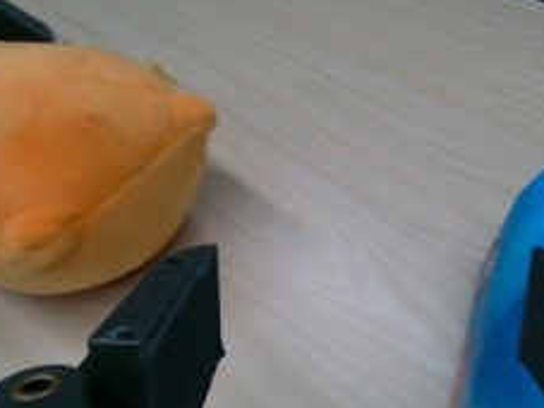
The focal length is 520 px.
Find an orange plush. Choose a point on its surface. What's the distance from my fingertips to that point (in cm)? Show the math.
Where the fingertips would meet: pixel (361, 272), depth ≈ 11.2 cm
Orange plush: pixel (46, 200), depth ≈ 19.5 cm
Ahead = object depth - fingertip depth = 19.5 - 11.2 = 8.3 cm
Right of the fingertips ≈ -11.2 cm
Down from the fingertips ≈ -2.2 cm
Total distance = √(ahead² + right² + down²) = √(8.3² + (-11.2)² + (-2.2)²) = 14.1 cm
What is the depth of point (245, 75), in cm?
39.9
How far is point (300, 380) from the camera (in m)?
0.219
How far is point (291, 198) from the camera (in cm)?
30.0
